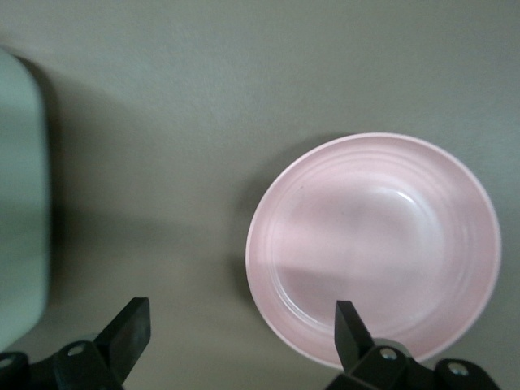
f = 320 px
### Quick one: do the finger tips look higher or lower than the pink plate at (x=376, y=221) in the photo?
lower

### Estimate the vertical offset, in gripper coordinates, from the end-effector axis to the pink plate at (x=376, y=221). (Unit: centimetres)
up by 3.3 cm

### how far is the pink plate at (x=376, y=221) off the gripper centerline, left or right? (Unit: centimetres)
right by 10.9 cm

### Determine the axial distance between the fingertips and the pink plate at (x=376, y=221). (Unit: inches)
around 4.4 in

